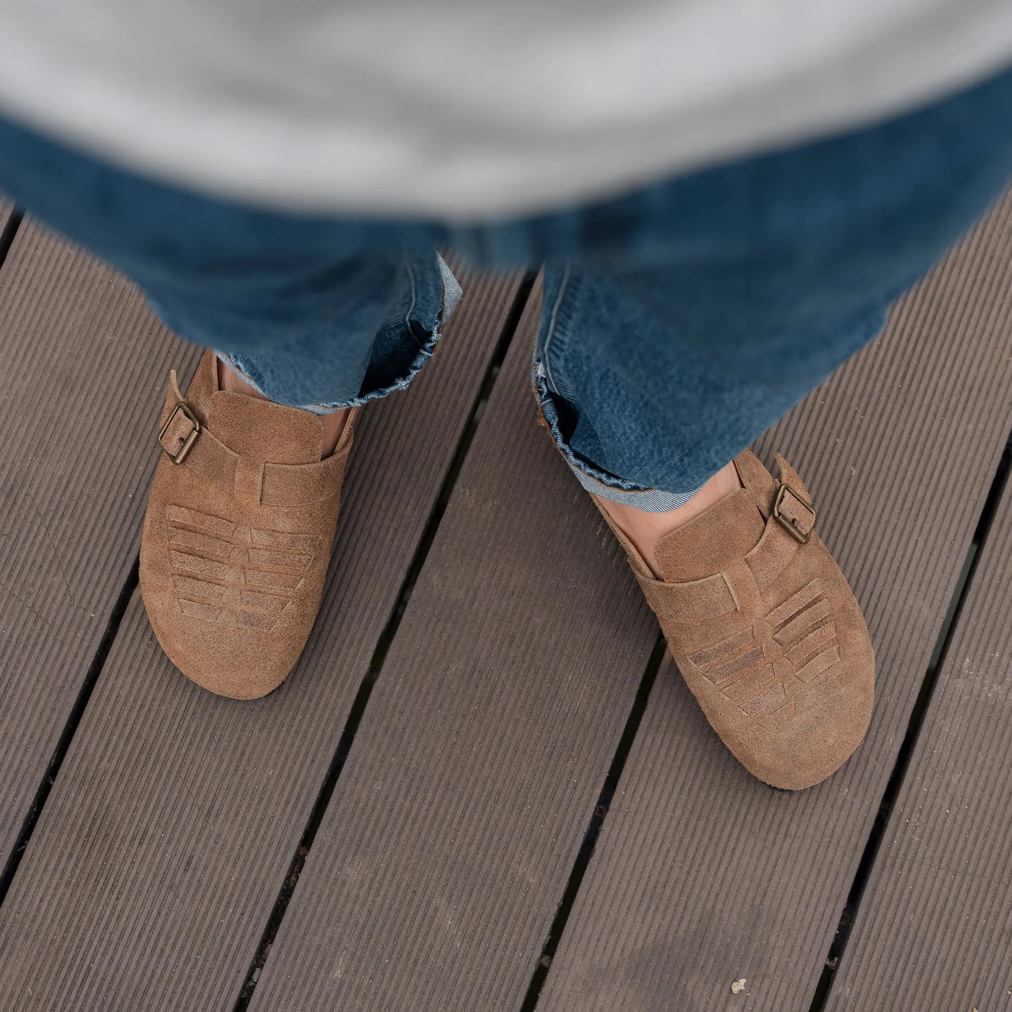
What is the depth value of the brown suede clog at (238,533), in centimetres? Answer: Estimated at 57.9 cm.
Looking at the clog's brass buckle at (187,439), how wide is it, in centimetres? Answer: Maybe 1.9 cm.
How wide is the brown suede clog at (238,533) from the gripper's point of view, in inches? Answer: Best guess: 3.7 in.
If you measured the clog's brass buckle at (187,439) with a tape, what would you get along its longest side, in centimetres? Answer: 3.1 cm or so.
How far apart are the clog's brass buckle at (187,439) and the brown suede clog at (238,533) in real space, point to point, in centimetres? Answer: The distance is about 5.3 cm.
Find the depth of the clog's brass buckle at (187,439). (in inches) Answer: Close to 22.5 in.
